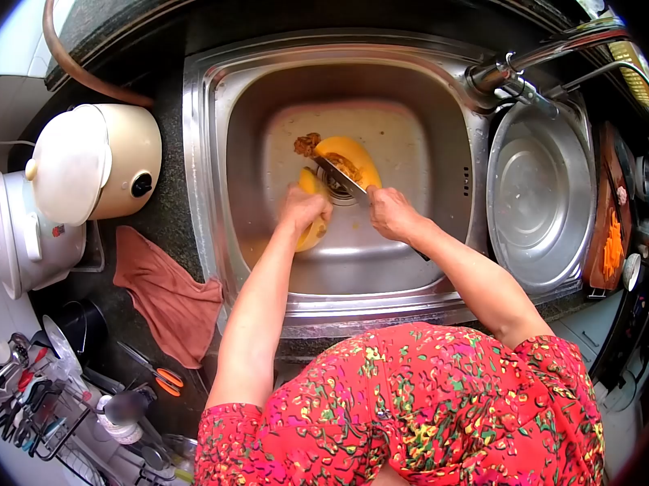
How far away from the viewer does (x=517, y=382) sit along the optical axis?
13.2 centimetres

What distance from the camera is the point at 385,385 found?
0.19 m

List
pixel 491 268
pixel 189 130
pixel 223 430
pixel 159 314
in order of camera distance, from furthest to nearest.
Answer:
pixel 159 314 → pixel 189 130 → pixel 491 268 → pixel 223 430

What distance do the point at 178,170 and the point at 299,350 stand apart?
0.33 metres

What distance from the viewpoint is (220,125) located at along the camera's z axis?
0.30 metres

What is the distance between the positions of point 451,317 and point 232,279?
35.3 cm

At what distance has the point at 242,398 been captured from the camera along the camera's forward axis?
0.20m

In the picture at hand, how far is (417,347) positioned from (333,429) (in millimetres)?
108

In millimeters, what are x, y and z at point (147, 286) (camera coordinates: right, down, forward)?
(-307, 75, 351)

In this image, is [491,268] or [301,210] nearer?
[491,268]

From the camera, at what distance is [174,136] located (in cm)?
29.0

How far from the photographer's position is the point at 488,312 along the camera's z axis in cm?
25.2

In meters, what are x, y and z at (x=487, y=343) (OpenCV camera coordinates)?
(0.153, 0.093, 0.182)

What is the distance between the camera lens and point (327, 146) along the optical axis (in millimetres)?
406

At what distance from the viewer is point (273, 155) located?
1.517 ft

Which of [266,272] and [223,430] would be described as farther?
[266,272]

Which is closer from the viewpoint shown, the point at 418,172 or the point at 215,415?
the point at 215,415

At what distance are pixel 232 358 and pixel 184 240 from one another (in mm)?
194

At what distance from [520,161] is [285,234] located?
44.0 cm

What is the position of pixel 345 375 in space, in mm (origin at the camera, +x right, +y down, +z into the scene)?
(20, 121, 204)

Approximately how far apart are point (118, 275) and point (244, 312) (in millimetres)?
292

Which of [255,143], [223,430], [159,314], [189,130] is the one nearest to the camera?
[223,430]

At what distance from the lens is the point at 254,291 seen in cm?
28.6
